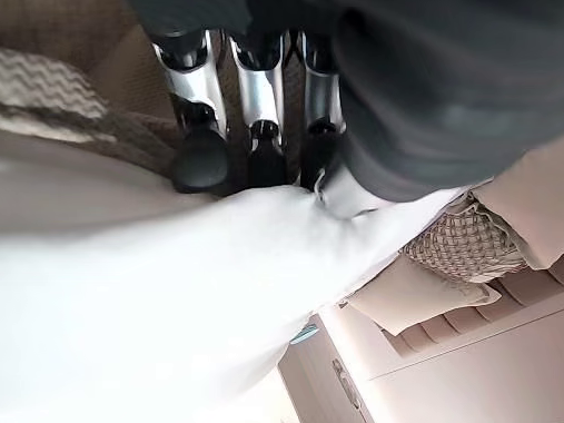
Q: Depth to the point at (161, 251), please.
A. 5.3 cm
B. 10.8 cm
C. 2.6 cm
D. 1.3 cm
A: B
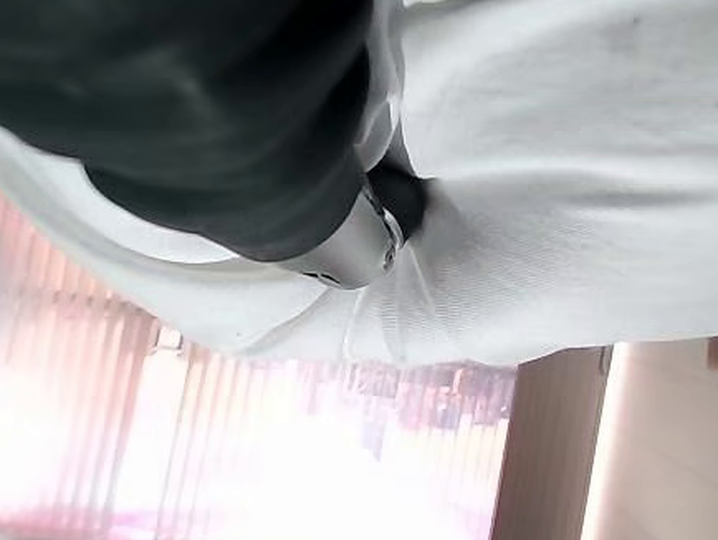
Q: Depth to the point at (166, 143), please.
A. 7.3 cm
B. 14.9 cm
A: A
